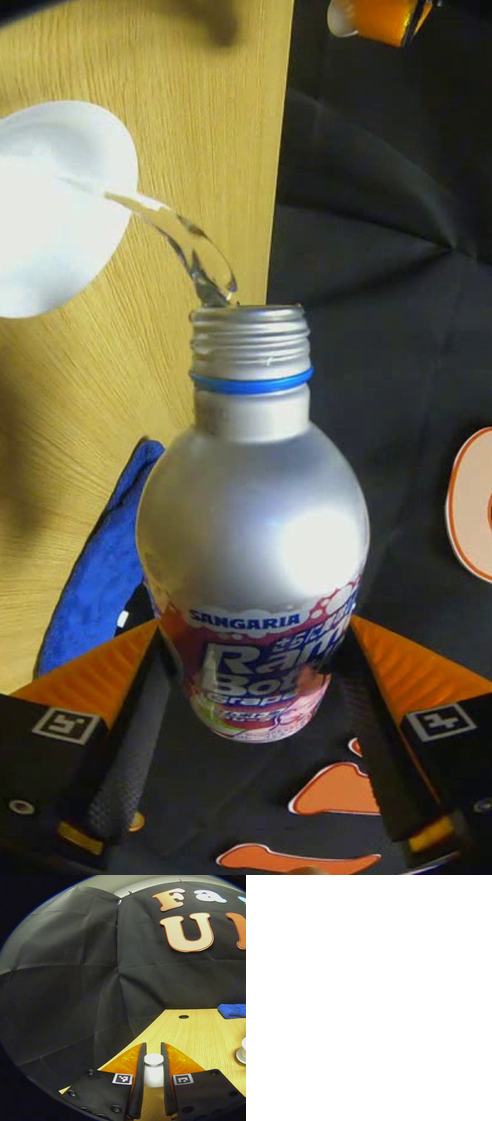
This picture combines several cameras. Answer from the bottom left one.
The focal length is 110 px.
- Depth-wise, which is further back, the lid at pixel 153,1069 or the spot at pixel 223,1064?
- the spot at pixel 223,1064
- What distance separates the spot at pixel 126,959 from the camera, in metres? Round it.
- 0.66 metres
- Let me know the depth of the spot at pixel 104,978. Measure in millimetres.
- 581 millimetres
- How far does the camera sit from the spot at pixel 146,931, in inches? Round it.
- 23 inches
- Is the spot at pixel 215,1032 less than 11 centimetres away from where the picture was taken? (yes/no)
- no
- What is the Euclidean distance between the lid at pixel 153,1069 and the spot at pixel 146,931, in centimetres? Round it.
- 76 centimetres
